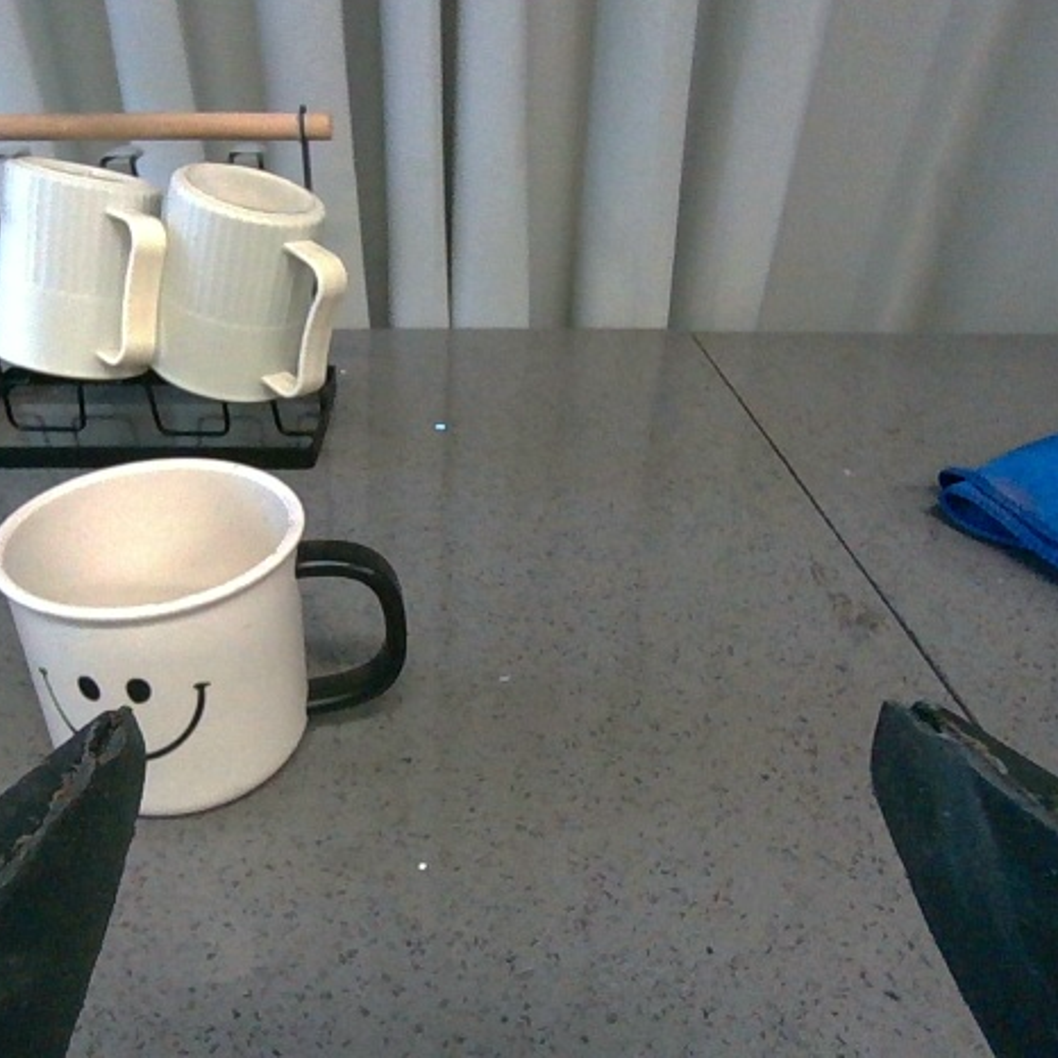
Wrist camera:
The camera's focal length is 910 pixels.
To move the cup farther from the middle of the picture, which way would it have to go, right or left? left
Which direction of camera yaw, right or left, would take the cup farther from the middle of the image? right
